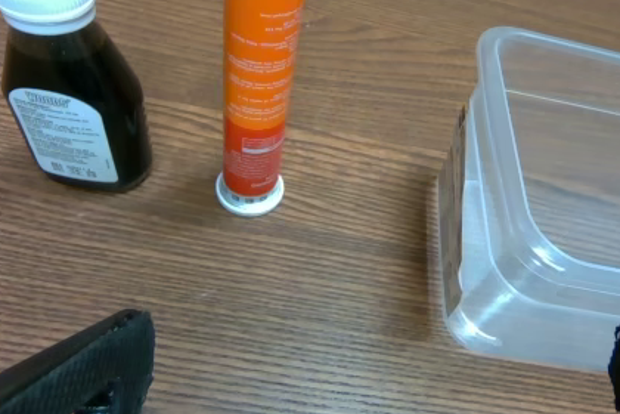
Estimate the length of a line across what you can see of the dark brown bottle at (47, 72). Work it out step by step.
Real size ≈ 4.6 cm
Edges: (3, 93), (112, 44)
Size in the image = √((112 - 3)² + (93 - 44)²) = 120 px
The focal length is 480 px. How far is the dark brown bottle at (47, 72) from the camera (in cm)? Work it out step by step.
Distance = focal length × real size / size in the image = 480 × 4.6 / 120 = 18.4 cm
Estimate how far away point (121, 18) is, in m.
0.314
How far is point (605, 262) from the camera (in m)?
0.282
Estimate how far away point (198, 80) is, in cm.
29.5
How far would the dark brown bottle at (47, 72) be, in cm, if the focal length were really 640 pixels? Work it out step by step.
Distance = focal length × real size / size in the image = 640 × 4.6 / 120 = 24.5 cm
